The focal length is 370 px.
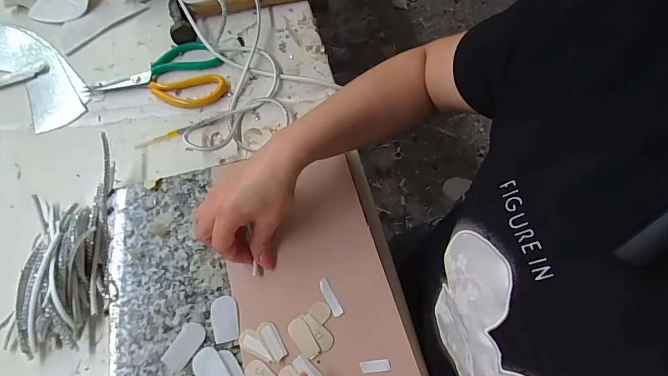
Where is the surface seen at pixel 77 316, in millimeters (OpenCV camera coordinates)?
(-257, 129, 367)

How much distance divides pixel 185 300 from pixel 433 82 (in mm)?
338

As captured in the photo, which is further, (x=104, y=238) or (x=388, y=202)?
(x=388, y=202)

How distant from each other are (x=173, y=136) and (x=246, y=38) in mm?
201

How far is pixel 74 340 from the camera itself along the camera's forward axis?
1.204 feet

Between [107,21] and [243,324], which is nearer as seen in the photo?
[243,324]

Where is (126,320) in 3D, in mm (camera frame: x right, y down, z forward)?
(-205, 131, 361)

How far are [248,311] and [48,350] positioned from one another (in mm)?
207

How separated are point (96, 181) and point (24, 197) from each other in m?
0.09

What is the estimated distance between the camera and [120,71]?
53.2 cm

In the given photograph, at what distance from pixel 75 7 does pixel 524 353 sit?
723mm

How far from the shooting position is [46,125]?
1.594 ft

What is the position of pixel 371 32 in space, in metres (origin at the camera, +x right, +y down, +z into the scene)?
(0.170, -0.698, 1.638)

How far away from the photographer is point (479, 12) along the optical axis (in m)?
1.74

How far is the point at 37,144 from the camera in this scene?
47.6 cm

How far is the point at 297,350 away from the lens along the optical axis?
0.35 m

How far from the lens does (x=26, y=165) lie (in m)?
0.46

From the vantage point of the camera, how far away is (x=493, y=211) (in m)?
0.25

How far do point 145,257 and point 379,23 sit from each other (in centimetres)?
155.8

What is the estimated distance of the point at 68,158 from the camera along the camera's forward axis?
46.6 centimetres

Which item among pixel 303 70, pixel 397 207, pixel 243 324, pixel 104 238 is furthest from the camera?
pixel 397 207

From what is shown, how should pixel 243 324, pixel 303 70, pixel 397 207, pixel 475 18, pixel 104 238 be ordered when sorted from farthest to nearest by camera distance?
pixel 475 18, pixel 397 207, pixel 303 70, pixel 104 238, pixel 243 324

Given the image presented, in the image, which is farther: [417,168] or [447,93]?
[417,168]
